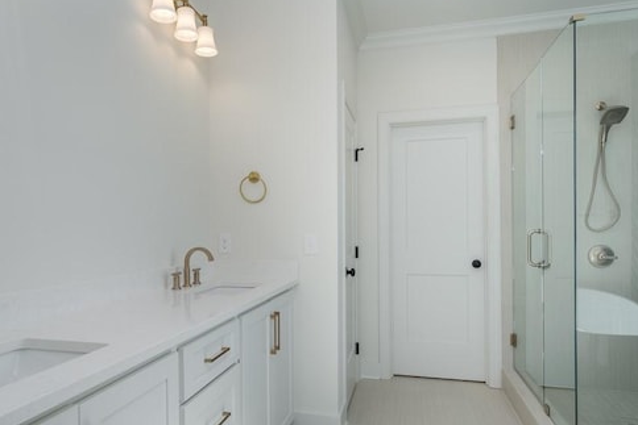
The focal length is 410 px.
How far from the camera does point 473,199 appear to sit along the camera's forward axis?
3219mm

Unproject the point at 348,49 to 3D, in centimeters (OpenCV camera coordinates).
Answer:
(19, -111, 284)

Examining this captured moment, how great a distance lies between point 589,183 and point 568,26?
80cm

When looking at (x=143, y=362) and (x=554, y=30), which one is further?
(x=554, y=30)

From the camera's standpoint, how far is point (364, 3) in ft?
9.21

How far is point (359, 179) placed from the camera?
3.25m

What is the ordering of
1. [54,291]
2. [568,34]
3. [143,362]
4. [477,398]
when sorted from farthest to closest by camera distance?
[477,398]
[568,34]
[54,291]
[143,362]

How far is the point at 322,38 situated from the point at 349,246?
1332 millimetres

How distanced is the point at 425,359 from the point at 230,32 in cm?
275

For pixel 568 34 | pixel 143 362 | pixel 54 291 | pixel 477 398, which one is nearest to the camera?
pixel 143 362

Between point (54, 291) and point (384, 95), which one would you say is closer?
point (54, 291)

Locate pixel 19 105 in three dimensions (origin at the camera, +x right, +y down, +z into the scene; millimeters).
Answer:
(-951, -337, 1253)

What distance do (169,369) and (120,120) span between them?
111cm

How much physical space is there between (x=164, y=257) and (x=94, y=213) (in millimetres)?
503

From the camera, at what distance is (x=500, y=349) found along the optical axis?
3088 mm

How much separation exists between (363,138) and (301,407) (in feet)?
6.54

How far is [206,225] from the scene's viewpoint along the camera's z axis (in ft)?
7.99

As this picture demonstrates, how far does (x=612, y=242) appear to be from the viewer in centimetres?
225

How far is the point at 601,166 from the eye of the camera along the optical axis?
2237mm

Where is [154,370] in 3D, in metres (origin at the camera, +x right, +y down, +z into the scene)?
(-0.43, 0.41, 1.04)

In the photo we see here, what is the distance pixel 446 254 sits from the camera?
3.25m

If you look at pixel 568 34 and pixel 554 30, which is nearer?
pixel 568 34

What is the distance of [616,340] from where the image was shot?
2240mm
